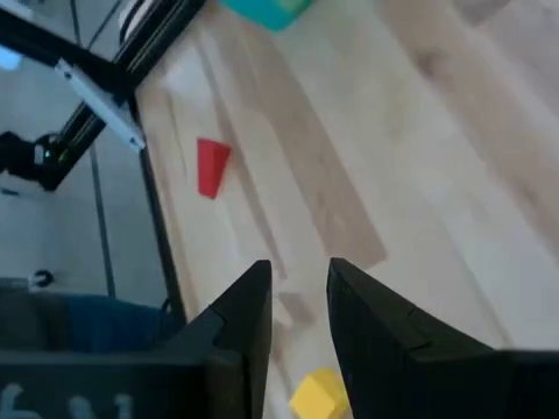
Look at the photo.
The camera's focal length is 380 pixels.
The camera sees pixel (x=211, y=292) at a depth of 39.5cm.
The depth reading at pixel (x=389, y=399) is 6.7cm.
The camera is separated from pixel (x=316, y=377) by 27.6cm.
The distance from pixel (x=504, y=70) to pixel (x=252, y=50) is 25.5cm.
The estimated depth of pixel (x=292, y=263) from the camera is 33.7cm.
